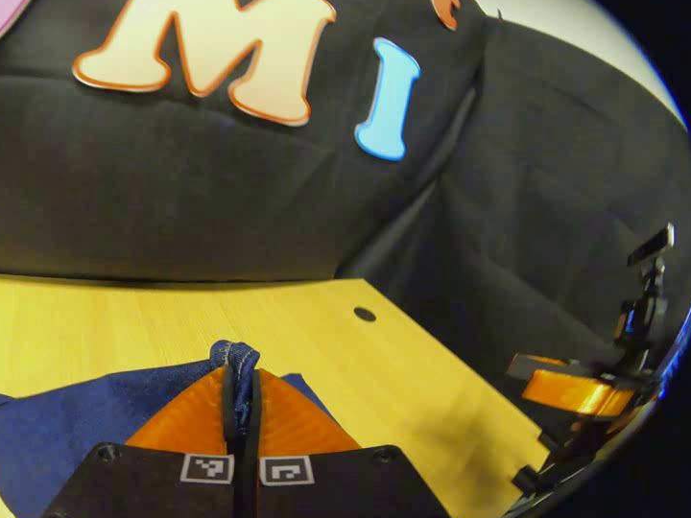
(1) Hey, which is nearer the camera, the spot at 178,319 or the spot at 103,90?
Solution: the spot at 103,90
(2) Hey, which is nearer the camera, the spot at 354,449 or the spot at 370,273?
Solution: the spot at 354,449
(3) Hey, which is nearer the camera, the spot at 176,279 or the spot at 271,96?
Solution: the spot at 271,96
(4) Depth reading at the spot at 165,270? (Unit: inches) Round it.
Solution: 16 in
(5) From the spot at 354,449, how far is the spot at 176,279? (Unit: inches) Round it.
Solution: 18 in
(6) How distant is the spot at 178,319 from the spot at 271,96? (Unit: inches) Round it.
Solution: 16 in
